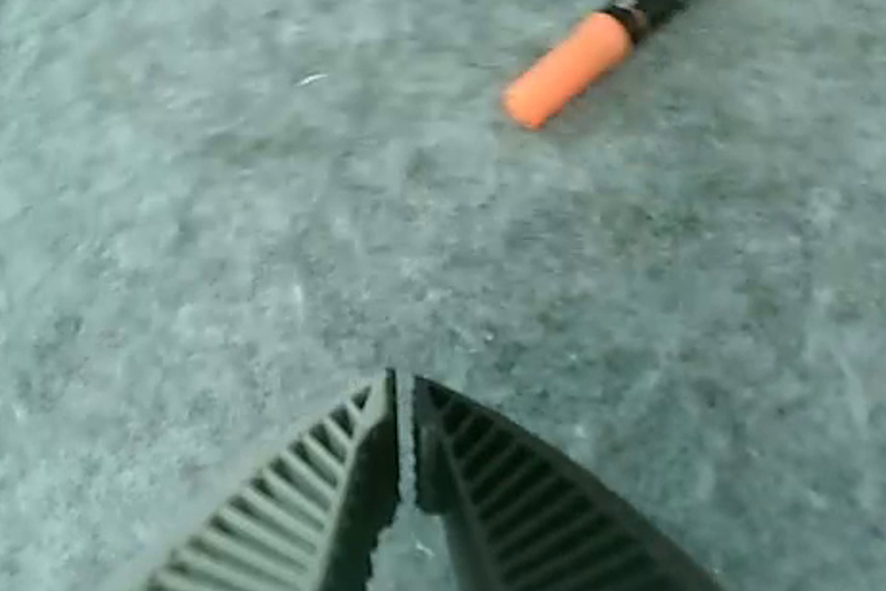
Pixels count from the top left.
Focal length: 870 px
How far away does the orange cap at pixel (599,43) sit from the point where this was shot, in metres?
Depth: 0.150 m.
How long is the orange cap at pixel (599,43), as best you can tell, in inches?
My estimate is 1.0 in.
